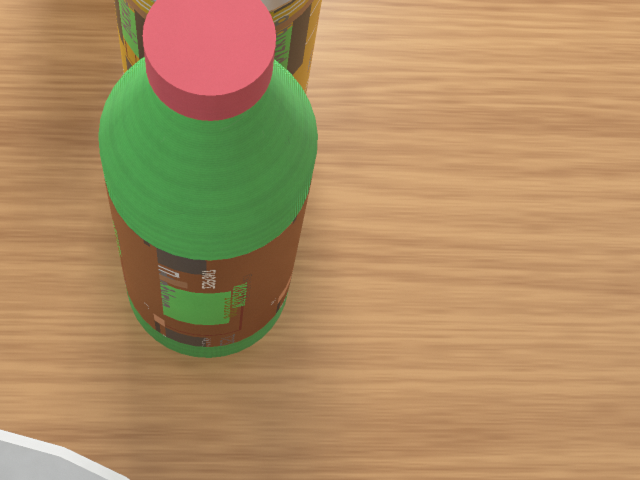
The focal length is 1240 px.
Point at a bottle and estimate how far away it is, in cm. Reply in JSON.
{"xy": [208, 175], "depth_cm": 30.4}
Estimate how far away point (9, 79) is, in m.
0.464
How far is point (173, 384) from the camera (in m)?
0.430
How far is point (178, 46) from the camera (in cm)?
27.8
